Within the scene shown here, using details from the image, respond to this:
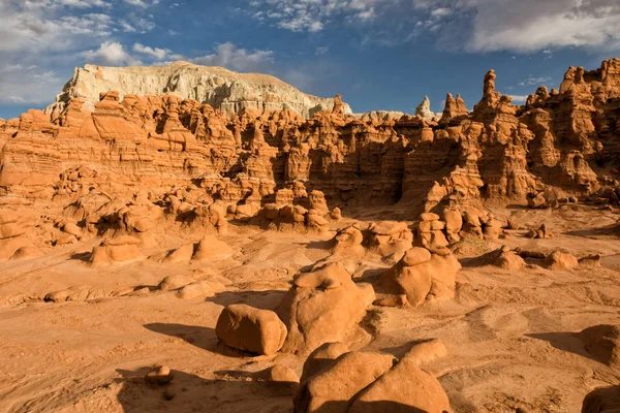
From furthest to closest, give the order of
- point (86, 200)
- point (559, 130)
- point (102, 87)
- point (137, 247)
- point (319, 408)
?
point (102, 87)
point (559, 130)
point (86, 200)
point (137, 247)
point (319, 408)

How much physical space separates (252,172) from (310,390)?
27.2 meters

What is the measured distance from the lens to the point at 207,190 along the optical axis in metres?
26.7

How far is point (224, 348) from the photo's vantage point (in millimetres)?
5703

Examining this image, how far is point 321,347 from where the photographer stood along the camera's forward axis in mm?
4301

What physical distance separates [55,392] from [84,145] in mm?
24188

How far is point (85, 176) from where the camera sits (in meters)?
22.0

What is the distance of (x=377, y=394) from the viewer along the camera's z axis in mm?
3059

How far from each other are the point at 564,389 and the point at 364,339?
2.78 m

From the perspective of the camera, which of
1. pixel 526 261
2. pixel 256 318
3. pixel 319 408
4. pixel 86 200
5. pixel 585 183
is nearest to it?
pixel 319 408

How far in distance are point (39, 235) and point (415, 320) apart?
15819mm

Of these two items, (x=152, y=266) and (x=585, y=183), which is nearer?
(x=152, y=266)

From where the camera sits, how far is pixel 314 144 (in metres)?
35.3

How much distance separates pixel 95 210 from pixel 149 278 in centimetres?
889

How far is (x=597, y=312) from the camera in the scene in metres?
6.98

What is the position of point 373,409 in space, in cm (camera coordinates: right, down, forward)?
(54, 172, 297)

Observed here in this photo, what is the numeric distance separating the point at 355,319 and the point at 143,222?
36.9 feet

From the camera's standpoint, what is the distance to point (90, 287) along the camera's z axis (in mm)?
10031

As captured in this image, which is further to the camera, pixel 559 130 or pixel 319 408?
pixel 559 130

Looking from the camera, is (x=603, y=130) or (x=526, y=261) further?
(x=603, y=130)

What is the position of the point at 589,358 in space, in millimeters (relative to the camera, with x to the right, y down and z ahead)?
(4012, 2188, 5051)

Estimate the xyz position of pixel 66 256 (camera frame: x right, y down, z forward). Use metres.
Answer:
(-9.29, 1.91, 13.43)

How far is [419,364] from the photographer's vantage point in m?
4.81
